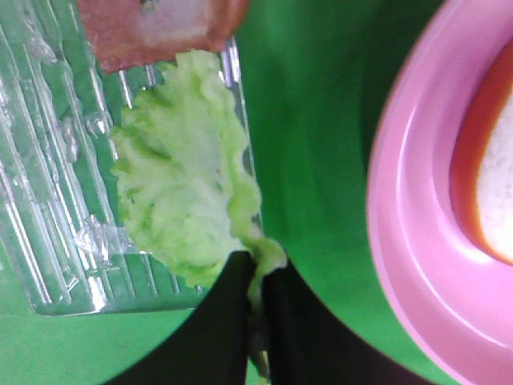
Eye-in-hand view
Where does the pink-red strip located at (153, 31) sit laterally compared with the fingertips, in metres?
Left: 0.04 metres.
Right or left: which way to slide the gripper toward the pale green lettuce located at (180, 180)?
Left.
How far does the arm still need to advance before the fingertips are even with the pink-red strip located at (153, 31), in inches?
2 inches.
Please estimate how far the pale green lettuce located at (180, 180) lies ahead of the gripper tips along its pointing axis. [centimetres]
4 centimetres.
